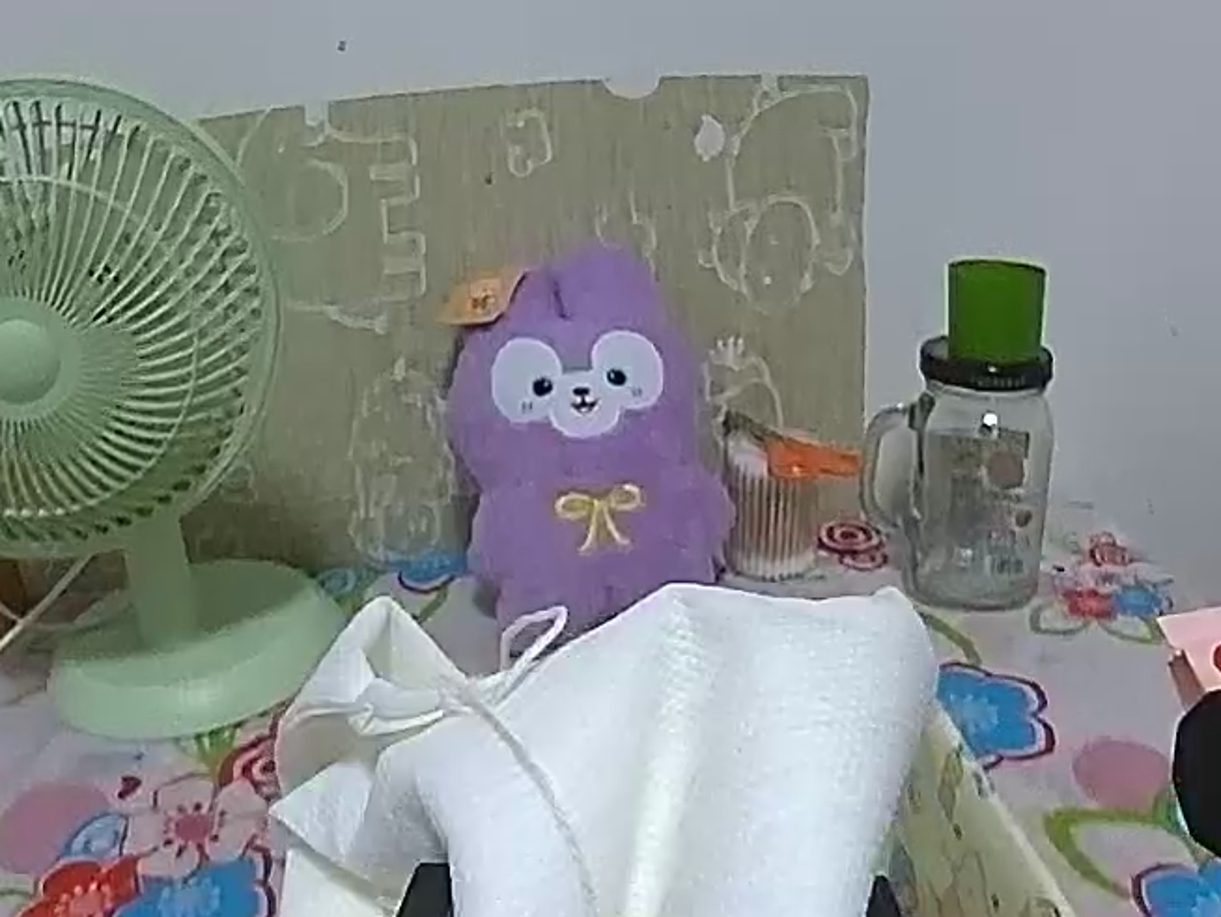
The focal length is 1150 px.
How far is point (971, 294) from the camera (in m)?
0.554
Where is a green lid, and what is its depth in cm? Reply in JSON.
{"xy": [997, 296], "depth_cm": 54.9}
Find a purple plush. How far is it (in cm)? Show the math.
Position in the image: (572, 415)
Opposite edges: (463, 467), (697, 411)
Apparent size = sqrt((697 - 463)^2 + (467 - 411)^2) = 241 px
True size ≈ 12.8 cm
Depth = focal length * true size / apparent size = 1150 * 12.8 / 241 = 61.1 cm
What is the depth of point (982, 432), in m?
0.577
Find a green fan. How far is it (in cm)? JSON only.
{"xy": [43, 288], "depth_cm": 40.0}
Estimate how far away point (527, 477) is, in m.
0.586
